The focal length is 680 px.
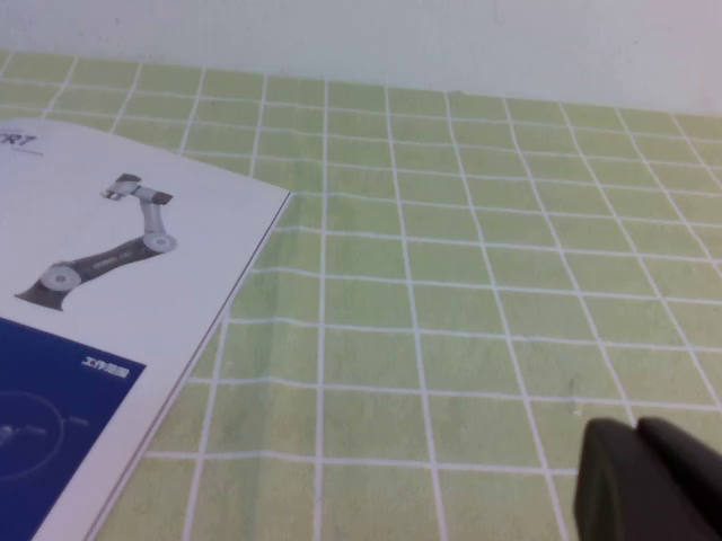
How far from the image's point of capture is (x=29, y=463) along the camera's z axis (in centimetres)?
26.0

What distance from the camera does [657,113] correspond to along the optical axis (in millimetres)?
589

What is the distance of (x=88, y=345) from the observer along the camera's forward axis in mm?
308

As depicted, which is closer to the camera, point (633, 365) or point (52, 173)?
point (633, 365)

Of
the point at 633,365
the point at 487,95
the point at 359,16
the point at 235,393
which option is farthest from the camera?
the point at 487,95

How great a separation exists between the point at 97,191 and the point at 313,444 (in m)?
0.21

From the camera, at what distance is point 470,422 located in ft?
1.01

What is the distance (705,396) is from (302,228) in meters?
0.23

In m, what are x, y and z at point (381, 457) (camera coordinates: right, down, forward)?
(0.009, 0.072, 0.286)

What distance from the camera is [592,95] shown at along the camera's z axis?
0.57 m

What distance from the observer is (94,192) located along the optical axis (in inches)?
15.55

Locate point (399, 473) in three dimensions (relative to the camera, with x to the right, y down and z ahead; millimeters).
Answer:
(17, 78, 281)

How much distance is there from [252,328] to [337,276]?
0.06m

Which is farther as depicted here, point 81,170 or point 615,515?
point 81,170

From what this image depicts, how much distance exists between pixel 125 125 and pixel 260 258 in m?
0.16

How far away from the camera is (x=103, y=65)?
51.9 cm

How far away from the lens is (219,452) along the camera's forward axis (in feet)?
0.91

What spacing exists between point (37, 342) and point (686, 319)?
33.3 cm

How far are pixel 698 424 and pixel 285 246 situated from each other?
0.746ft

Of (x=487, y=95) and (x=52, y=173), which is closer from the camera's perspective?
(x=52, y=173)

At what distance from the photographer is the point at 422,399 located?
0.31 m

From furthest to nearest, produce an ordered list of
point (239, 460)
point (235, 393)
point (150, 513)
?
1. point (235, 393)
2. point (239, 460)
3. point (150, 513)

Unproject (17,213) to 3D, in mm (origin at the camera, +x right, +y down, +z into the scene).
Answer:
(-183, -38, 369)
